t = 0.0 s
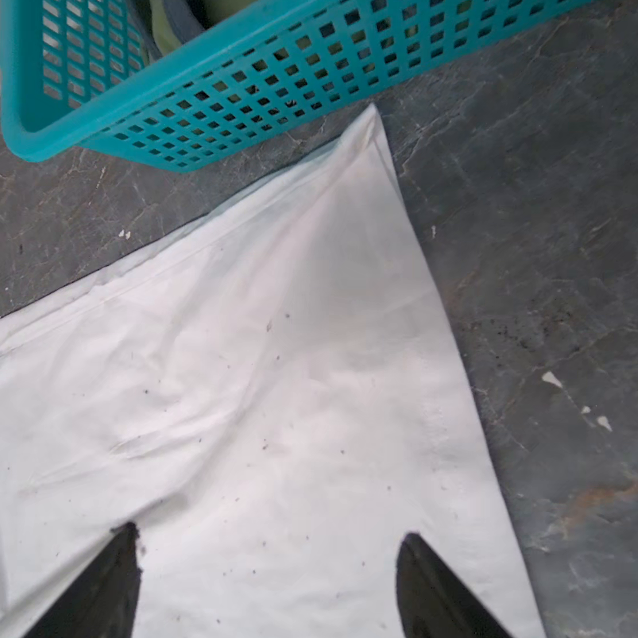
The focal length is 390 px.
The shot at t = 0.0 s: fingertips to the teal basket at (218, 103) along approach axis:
16.4 centimetres
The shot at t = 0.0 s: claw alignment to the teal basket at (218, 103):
Left 2.4 centimetres and up 9.5 centimetres
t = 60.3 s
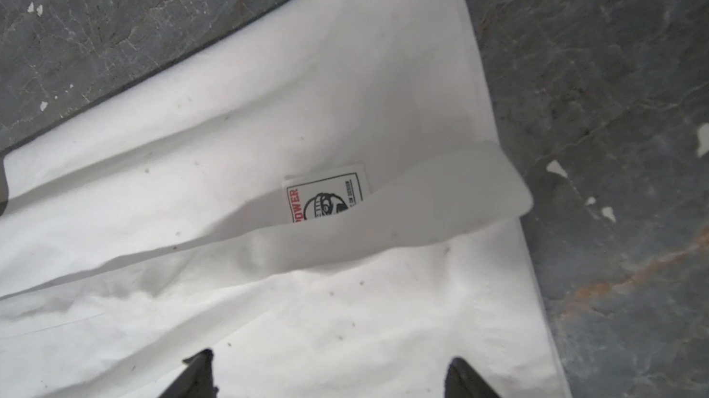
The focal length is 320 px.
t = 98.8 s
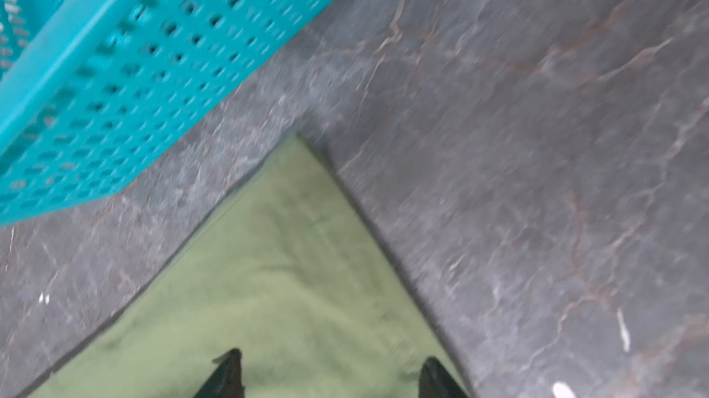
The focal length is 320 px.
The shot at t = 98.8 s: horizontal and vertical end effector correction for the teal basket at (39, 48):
Left 7.5 centimetres and up 8.0 centimetres
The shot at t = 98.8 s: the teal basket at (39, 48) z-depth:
8.4 centimetres
